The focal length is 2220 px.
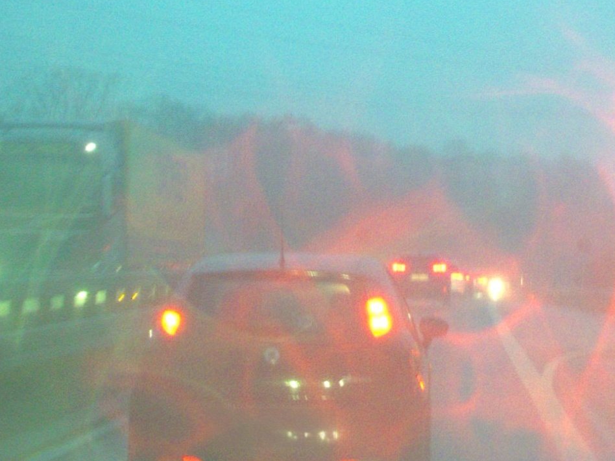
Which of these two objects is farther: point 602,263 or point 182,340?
point 602,263

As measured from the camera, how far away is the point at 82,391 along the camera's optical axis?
1116cm

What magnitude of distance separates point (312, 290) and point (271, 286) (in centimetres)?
21

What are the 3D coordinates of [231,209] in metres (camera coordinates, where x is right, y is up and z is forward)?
(-0.38, 0.10, 11.10)

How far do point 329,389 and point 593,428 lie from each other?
24.7 feet

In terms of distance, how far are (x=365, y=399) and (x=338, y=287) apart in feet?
2.26

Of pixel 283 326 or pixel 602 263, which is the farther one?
pixel 602 263

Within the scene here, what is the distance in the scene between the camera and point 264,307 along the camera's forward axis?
11.2 metres

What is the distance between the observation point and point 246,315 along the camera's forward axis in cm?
1115

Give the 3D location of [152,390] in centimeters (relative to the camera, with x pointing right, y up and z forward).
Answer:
(-77, -79, 1111)

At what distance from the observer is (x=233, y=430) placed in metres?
11.1

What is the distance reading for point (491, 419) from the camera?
440 inches

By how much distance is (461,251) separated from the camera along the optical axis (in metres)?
60.6

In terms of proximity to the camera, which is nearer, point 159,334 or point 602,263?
point 159,334

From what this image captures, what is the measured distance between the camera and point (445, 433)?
11097mm

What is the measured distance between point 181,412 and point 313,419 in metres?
0.67

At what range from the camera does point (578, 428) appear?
59.6 ft

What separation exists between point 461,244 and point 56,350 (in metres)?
50.0

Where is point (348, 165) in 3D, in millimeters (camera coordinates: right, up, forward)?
(205, 321, 11090)

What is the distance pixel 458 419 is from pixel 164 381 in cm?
150

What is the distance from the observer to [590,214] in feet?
195
